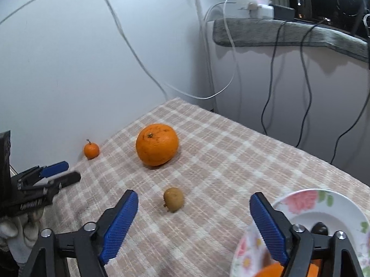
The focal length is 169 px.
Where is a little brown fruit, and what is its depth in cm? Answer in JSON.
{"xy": [174, 199], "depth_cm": 20.3}
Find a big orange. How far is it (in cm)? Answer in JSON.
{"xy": [157, 144], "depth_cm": 24.7}
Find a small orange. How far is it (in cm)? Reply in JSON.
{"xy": [91, 150], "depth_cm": 31.4}
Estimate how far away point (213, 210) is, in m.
0.202
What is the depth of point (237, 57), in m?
0.406
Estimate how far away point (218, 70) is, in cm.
48.5
